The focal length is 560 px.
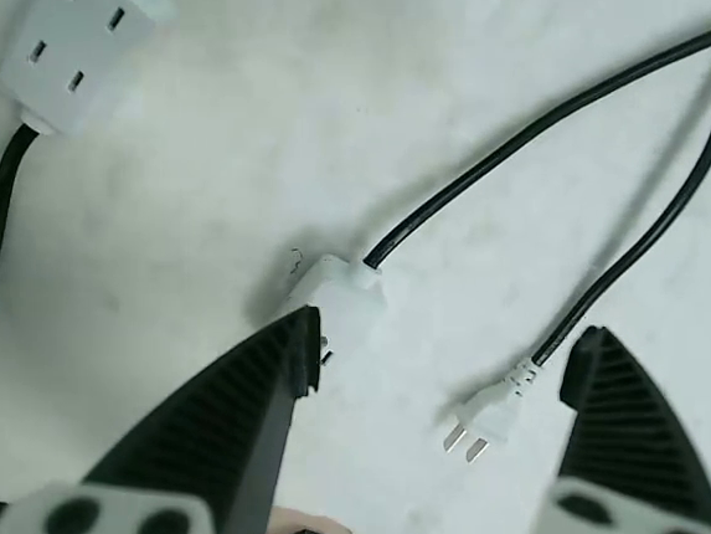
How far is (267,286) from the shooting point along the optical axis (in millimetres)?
209

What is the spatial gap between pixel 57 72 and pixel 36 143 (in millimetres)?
40

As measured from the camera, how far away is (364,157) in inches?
7.25

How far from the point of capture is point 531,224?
0.194m

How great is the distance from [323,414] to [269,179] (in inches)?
4.19

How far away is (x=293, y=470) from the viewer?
256 mm

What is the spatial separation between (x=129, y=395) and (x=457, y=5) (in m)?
0.194

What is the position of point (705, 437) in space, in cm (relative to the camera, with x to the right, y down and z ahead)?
(15.0, 7.3, 24.1)

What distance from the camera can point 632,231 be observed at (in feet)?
0.640

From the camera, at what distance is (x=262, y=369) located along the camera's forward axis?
4.34 inches

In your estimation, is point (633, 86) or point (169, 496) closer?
point (169, 496)

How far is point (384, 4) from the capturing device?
0.162 metres

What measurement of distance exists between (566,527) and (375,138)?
133 mm

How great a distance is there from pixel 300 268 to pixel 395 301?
3.8cm

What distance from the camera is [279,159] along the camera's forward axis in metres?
0.185

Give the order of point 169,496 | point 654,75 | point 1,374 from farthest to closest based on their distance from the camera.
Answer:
point 1,374 → point 654,75 → point 169,496

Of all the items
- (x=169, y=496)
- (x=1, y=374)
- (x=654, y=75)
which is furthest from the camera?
(x=1, y=374)

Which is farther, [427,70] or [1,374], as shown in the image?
[1,374]

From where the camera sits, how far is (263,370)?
0.361 feet

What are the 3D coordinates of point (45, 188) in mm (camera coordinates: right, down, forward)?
(-106, -27, 192)

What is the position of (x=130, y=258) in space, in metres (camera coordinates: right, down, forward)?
(-0.082, -0.003, 0.205)

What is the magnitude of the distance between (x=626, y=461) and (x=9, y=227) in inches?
8.05
